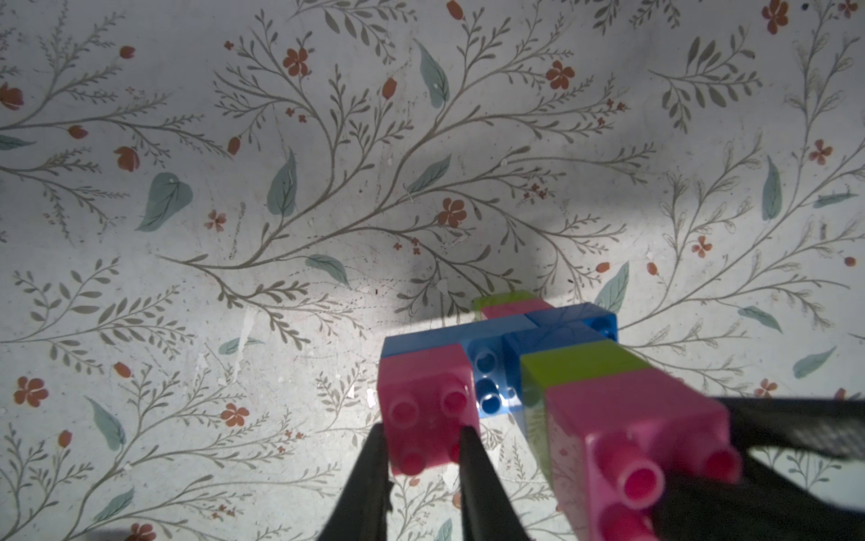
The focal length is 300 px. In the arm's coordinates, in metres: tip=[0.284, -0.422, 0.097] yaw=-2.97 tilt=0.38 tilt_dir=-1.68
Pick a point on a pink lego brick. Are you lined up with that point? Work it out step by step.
Pink lego brick: pixel (425, 380)
Going straight down, the gripper lands at: (432, 440)
Offset right in the image ~ -0.002 m
Offset up in the image ~ 0.018 m
Image right, in the arm's axes = (cos(yaw), sin(yaw)) = (cos(-2.97), sin(-2.97)) = (-0.985, -0.171)
Image up, in the arm's axes = (-sin(yaw), cos(yaw)) = (0.171, -0.985)
Move = offset right * image right + offset up * image up = -0.002 * (-0.985, -0.171) + 0.018 * (0.171, -0.985) = (0.005, -0.017) m
Target = tip + move = (0.284, -0.422) + (0.005, -0.017) = (0.289, -0.439) m
Distance to move = sqrt(0.005**2 + (-0.017)**2) = 0.018 m
Lined up (within 0.02 m)? 0.018 < 0.02, so yes
